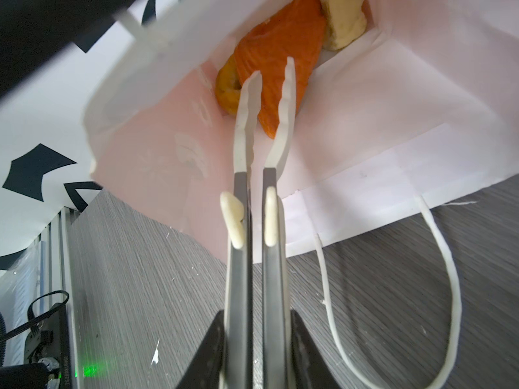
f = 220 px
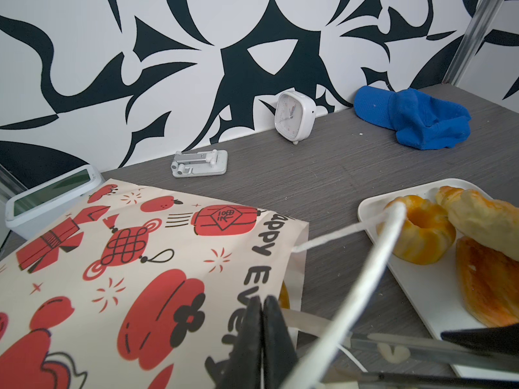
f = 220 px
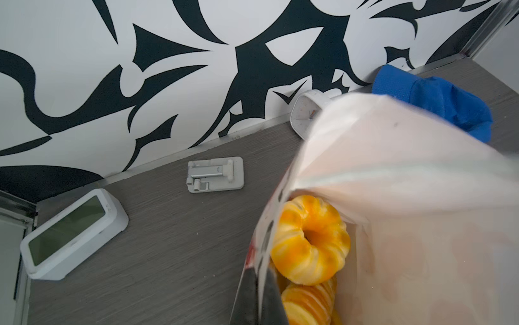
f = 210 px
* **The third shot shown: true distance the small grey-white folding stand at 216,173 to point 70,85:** 0.252 meters
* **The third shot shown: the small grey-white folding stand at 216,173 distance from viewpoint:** 0.411 meters
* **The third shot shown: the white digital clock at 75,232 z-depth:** 0.337 meters
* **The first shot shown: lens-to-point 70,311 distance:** 0.307 meters
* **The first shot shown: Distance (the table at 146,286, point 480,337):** 0.300 meters
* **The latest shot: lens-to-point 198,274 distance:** 0.352 meters
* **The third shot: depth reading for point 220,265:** 0.358 meters
